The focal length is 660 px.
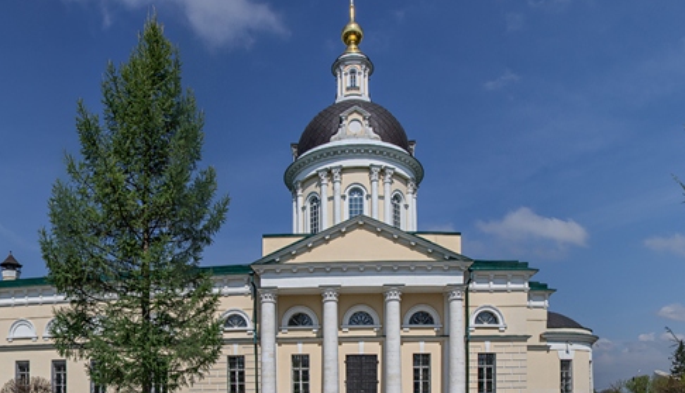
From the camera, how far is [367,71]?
42181mm

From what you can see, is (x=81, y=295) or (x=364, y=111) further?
(x=364, y=111)

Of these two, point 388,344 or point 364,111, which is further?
point 364,111

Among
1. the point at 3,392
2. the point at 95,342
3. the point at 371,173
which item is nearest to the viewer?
the point at 95,342

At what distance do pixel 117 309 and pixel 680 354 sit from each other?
1298 centimetres

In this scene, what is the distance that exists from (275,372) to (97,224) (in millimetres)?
12925

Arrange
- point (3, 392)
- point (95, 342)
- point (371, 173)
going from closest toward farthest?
point (95, 342), point (3, 392), point (371, 173)

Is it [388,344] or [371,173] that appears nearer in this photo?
[388,344]

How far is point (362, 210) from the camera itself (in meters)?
36.6

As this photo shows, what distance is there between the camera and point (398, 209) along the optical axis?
125 ft

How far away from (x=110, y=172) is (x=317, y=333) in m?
15.3

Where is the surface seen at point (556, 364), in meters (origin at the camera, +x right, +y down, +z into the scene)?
(10.28, 8.20, 32.98)

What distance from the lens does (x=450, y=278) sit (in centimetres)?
2842

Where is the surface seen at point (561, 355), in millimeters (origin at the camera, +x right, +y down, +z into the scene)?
(11151, 8238, 34940)

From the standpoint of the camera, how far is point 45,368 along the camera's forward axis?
29813 mm

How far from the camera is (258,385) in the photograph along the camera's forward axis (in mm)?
28678

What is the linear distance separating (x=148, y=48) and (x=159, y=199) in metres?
4.53

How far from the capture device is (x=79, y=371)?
97.3ft

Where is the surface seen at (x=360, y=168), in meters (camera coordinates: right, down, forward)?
(0.87, -1.51, 36.96)

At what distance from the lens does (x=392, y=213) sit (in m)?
37.4

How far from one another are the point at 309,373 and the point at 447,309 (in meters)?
6.77

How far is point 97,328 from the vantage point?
17.4 metres

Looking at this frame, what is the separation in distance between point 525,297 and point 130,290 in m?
19.8
